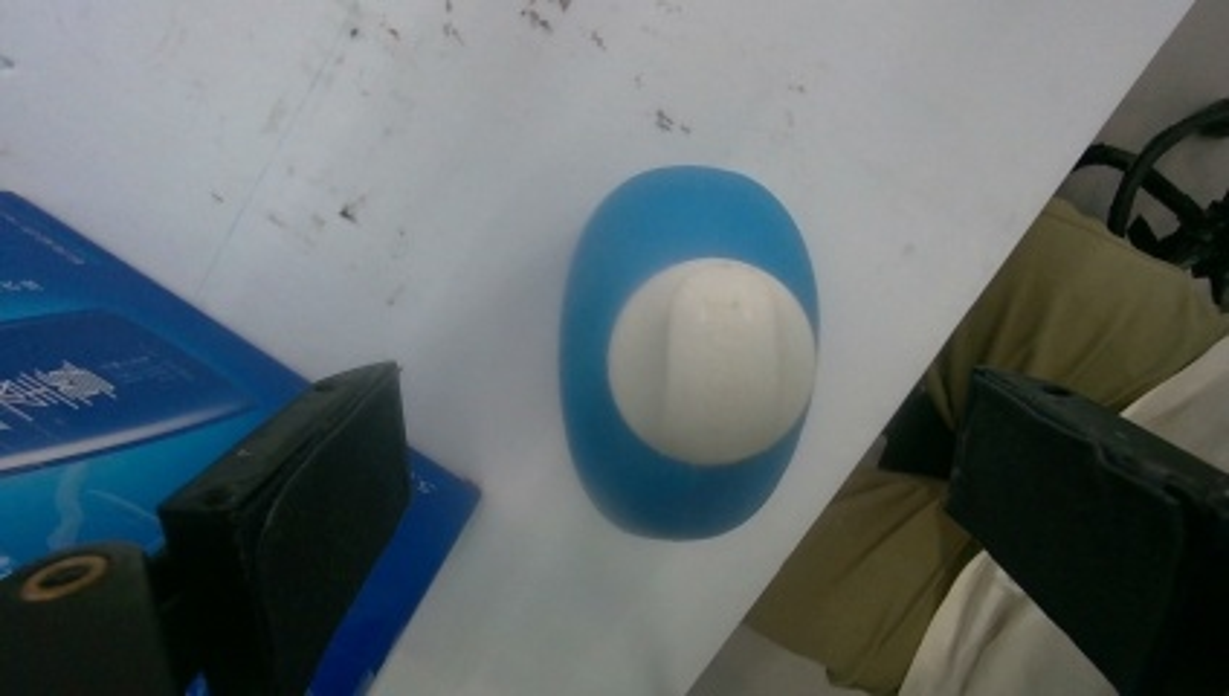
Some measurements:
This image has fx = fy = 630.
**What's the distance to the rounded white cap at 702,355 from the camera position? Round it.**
Roughly 4 in.

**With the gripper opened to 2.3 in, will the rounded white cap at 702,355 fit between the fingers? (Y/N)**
Y

